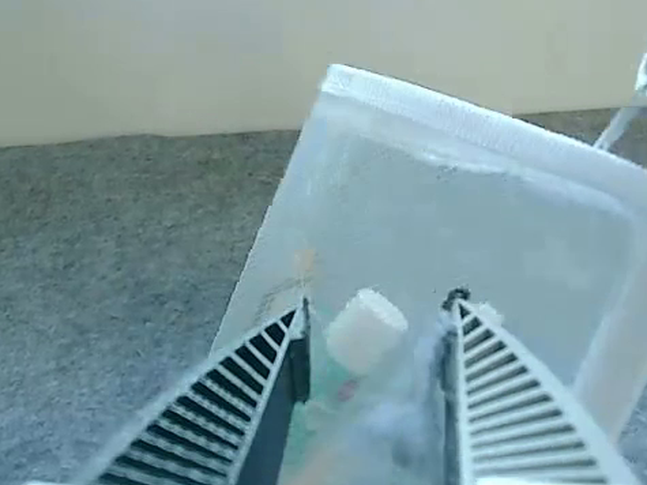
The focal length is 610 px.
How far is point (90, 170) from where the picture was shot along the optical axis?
484mm

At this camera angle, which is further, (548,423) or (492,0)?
(492,0)

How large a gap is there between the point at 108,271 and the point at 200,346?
0.093 m

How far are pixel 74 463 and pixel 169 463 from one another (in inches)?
8.65

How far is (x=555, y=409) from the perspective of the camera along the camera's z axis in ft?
0.317

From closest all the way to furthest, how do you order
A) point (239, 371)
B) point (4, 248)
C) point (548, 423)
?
1. point (548, 423)
2. point (239, 371)
3. point (4, 248)

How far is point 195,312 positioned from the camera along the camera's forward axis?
14.13 inches

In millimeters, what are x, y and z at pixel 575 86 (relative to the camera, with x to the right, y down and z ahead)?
(221, -137, 536)

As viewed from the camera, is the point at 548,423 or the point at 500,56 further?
the point at 500,56

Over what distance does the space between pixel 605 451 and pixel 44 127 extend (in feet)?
1.695

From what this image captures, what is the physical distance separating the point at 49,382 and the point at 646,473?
0.292 metres

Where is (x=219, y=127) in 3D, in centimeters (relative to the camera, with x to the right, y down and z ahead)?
(-8.9, -9.9, 52.5)

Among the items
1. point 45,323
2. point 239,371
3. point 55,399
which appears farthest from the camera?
point 45,323

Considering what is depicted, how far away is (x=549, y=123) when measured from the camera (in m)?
0.542

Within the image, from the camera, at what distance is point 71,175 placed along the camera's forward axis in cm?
48.0

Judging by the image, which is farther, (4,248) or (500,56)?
(500,56)

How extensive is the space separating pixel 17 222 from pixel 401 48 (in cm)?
32.0

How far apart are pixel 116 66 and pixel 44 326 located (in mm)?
229

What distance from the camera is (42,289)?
37.5 cm

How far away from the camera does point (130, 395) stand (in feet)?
1.021

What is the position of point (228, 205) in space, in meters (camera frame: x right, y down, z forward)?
(-0.069, -0.027, 0.448)

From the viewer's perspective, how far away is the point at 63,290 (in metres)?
0.375

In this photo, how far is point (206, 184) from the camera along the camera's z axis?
0.469 m
